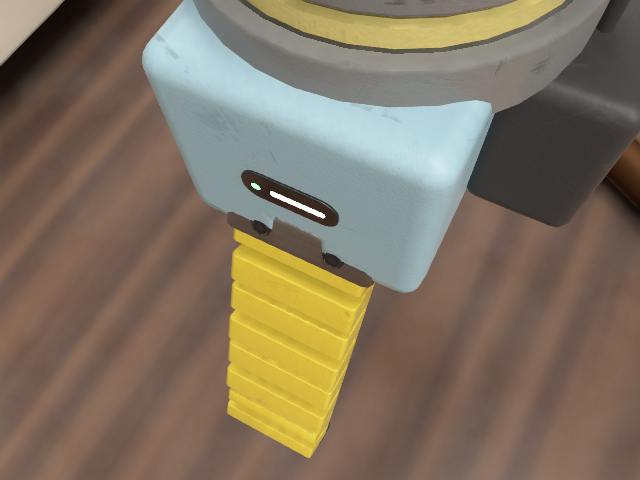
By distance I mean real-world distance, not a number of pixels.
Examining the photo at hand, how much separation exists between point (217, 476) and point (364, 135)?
0.716ft

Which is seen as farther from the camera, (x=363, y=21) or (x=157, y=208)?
(x=157, y=208)

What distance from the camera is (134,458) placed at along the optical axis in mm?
257

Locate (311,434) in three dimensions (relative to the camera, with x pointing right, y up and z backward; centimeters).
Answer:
(-0.2, -5.6, -16.5)

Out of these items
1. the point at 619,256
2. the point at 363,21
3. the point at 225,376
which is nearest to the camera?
the point at 363,21

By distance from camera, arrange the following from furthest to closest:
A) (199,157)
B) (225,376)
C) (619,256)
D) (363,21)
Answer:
(619,256) → (225,376) → (199,157) → (363,21)

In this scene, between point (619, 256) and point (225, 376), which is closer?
point (225, 376)

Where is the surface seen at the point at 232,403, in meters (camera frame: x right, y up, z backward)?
(-0.027, -0.050, -0.176)

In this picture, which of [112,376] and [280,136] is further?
[112,376]

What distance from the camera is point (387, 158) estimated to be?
3.03 inches

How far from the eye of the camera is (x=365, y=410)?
0.264 meters

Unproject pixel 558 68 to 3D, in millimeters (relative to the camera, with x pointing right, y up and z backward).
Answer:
(35, 25, -83)

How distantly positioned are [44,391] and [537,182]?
25.3cm

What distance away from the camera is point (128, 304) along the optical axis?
0.951 feet

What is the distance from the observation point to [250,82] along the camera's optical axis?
0.082 meters

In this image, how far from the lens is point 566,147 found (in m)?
0.092

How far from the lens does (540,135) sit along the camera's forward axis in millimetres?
93

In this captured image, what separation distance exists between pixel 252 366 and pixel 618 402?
0.193 meters

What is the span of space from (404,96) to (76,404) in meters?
0.249

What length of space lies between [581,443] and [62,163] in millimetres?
306

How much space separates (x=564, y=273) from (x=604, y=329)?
0.107 feet

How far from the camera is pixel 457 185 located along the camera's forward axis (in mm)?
81

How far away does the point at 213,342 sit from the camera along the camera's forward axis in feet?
0.918
